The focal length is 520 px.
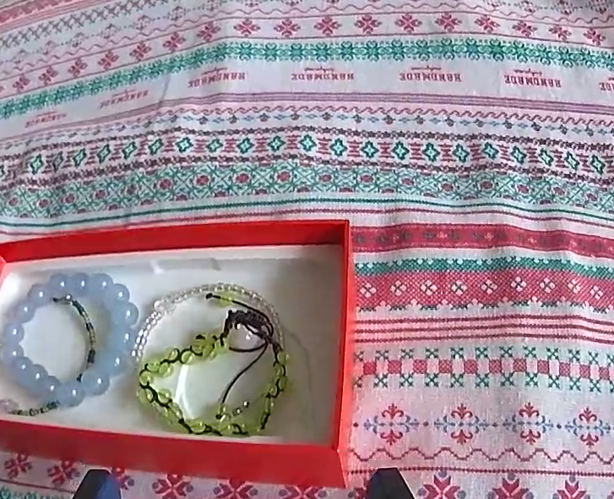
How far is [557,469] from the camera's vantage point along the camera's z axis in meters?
0.180

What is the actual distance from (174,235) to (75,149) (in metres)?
0.149

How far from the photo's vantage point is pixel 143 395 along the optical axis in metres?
0.184

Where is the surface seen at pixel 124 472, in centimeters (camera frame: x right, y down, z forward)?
(-8.2, 9.9, 20.7)

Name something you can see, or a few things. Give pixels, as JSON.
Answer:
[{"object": "red box", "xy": [330, 336]}, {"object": "green bead bracelet", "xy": [216, 382]}, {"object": "blue bead bracelet", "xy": [68, 340]}]

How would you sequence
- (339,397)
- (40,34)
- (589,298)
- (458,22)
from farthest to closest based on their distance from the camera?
1. (40,34)
2. (458,22)
3. (589,298)
4. (339,397)

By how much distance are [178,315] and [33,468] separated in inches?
4.28

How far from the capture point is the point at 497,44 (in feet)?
1.072

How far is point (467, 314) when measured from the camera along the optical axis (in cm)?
23.2

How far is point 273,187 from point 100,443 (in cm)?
15.7

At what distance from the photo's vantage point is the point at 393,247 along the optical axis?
25.5 centimetres

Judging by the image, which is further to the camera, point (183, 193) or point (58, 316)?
point (183, 193)

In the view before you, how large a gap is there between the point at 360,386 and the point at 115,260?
0.406ft

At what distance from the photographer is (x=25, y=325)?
0.220 metres

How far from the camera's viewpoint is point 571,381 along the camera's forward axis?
0.202 meters

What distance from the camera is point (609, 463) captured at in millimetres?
179

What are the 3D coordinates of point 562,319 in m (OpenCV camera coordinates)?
(0.119, 0.027, 0.219)

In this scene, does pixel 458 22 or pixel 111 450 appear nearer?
pixel 111 450
